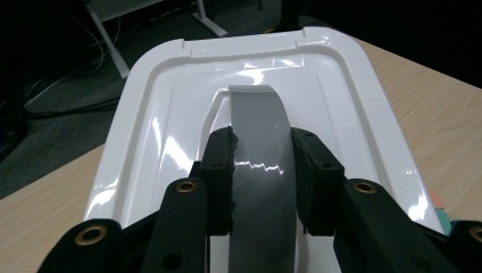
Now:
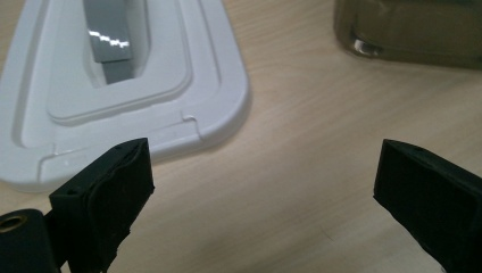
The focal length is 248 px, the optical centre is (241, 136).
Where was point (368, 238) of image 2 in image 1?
out of view
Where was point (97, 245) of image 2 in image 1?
on the gripper
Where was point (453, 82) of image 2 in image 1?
out of view
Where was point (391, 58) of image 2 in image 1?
out of view
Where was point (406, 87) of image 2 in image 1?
out of view
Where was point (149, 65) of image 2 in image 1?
out of view
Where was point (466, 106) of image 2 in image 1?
out of view
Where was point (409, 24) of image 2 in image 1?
out of view
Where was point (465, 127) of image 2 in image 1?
out of view
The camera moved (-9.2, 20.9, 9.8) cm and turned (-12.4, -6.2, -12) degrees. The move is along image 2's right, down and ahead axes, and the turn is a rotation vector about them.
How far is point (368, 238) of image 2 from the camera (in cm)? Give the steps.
In image 1: out of view, so can't triangulate
Depth by eye ≈ 12.3 cm
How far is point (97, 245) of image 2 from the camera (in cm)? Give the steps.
In image 1: it moves with the camera, so can't triangulate
Depth by eye ≈ 6.1 cm
